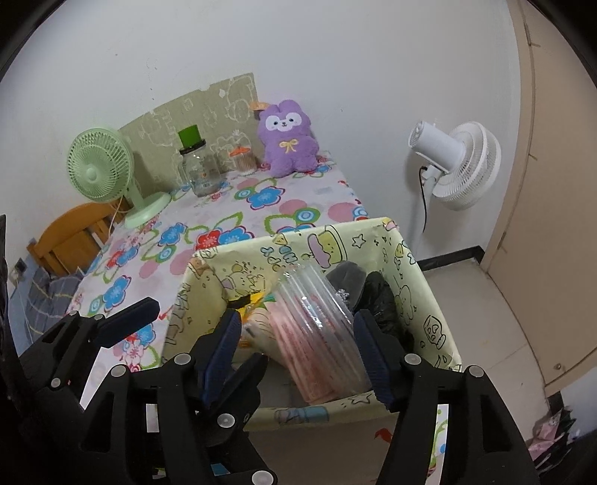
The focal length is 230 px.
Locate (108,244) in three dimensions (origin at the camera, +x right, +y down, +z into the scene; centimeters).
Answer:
(-55.0, -3.3, 50.8)

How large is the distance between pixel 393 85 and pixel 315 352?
0.730 meters

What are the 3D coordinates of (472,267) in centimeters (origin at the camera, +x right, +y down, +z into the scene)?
(101.2, 6.8, 103.8)

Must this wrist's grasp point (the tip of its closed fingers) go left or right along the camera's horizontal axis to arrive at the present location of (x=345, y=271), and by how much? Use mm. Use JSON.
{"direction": "right", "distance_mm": 38}

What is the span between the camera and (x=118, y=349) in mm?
251

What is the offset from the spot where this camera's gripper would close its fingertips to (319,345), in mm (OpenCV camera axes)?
(15, 24, 17)

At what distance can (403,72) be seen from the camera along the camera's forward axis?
46.8cm

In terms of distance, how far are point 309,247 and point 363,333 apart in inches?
4.86

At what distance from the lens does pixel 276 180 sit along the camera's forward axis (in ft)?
1.736

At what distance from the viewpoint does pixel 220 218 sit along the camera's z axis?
0.449 meters

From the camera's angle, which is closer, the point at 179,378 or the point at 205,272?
the point at 179,378

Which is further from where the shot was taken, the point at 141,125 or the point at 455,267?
the point at 455,267

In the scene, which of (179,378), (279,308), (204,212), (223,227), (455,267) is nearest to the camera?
(179,378)

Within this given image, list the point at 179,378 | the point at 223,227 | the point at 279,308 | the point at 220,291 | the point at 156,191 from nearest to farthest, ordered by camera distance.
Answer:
the point at 179,378, the point at 279,308, the point at 220,291, the point at 223,227, the point at 156,191

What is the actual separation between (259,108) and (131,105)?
409 mm

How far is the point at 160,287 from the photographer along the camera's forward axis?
1.093 ft

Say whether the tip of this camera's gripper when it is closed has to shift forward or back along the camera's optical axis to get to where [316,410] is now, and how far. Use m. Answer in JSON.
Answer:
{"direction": "back", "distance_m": 0.032}

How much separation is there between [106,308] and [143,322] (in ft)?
1.045

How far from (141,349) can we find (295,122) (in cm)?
56.4

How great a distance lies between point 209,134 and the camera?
569 millimetres

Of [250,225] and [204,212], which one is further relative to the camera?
[204,212]

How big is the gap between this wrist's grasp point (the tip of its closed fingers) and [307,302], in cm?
2.8

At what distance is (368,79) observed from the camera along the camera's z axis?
0.493m

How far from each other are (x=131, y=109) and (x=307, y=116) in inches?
21.27

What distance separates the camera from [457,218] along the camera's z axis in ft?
2.826

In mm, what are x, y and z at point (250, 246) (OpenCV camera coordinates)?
(-42, -9, 207)

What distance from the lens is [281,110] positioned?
1.686 ft
